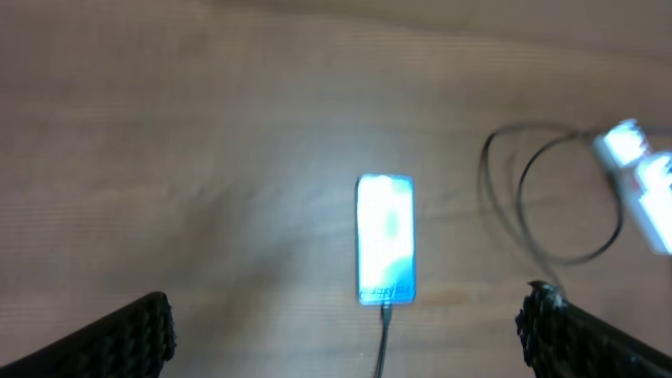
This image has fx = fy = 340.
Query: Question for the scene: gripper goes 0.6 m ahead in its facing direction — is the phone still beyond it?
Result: nope
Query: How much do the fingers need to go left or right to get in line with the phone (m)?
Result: right by 0.063 m
